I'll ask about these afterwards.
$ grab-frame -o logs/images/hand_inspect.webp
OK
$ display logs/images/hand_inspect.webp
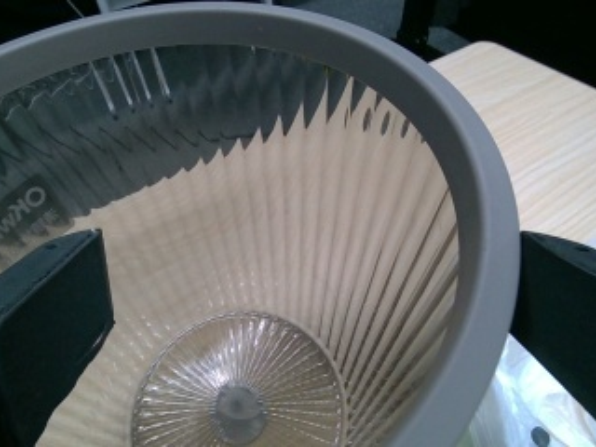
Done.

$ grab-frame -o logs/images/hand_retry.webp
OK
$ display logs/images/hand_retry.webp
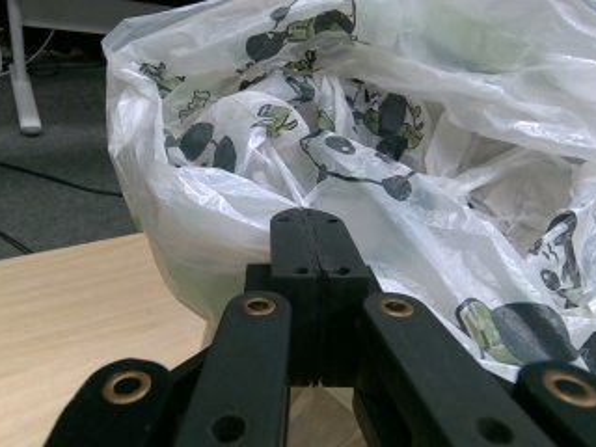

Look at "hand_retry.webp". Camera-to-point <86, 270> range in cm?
Roughly 38.3cm

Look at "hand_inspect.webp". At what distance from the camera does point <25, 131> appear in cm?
Roughly 17.5cm

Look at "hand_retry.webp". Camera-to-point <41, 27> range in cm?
Roughly 152.8cm

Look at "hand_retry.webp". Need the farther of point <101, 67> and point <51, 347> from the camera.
Point <101, 67>

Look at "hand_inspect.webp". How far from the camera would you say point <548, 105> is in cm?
Roughly 54.1cm

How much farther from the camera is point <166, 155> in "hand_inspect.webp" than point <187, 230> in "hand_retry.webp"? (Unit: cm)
8.7cm

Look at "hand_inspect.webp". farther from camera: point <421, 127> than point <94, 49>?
No

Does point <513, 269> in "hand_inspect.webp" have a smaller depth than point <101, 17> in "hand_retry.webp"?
Yes

